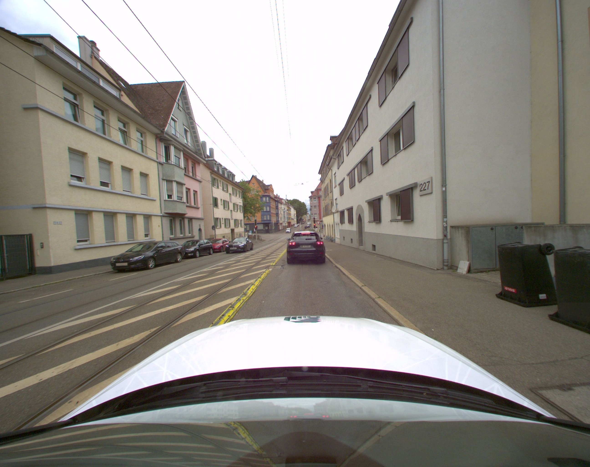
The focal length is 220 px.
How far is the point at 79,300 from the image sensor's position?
6.01m

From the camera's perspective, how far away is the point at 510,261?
3919mm

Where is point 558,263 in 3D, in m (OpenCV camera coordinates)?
(3.52, 0.42, 2.99)

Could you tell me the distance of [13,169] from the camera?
1047 centimetres

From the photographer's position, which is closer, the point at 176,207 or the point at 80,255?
the point at 80,255

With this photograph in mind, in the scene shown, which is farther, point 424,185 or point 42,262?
point 42,262

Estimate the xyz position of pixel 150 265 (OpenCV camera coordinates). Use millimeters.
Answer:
(-7874, 1755, 11690)

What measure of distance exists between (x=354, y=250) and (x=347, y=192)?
569cm

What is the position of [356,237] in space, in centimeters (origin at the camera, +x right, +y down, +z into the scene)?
(445, 39, 1724)

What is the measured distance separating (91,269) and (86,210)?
3.25 m

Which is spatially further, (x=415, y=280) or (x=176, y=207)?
(x=176, y=207)

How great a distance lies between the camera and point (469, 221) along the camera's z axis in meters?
7.07

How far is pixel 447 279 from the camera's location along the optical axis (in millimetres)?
5908

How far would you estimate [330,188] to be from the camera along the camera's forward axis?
31.7 metres

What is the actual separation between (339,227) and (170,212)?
16.7 metres

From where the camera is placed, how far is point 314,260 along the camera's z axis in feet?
37.1

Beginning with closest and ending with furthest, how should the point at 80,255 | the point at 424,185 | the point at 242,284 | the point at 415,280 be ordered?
the point at 415,280 → the point at 242,284 → the point at 424,185 → the point at 80,255

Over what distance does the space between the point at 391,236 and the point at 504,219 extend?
4.10 meters

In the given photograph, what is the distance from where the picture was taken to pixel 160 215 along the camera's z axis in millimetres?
18943

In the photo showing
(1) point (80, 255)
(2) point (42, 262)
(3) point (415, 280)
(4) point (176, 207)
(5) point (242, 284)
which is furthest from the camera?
(4) point (176, 207)

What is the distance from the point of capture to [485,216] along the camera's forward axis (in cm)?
704

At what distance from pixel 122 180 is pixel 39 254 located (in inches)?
266

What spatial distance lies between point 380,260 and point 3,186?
18288mm
